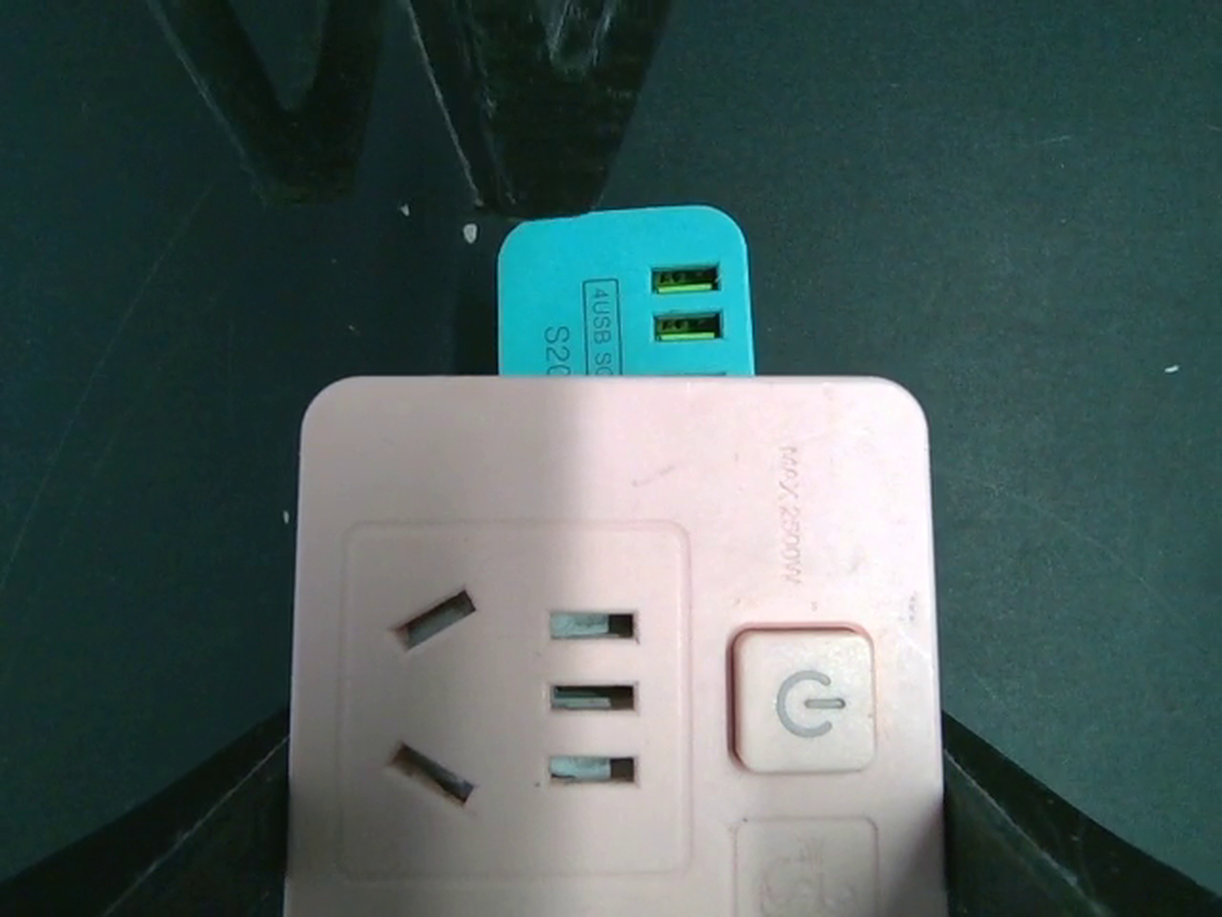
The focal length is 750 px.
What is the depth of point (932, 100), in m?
0.176
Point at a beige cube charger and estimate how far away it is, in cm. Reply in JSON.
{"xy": [617, 639], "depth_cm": 6.6}
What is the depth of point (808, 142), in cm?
17.7
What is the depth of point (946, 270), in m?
0.170
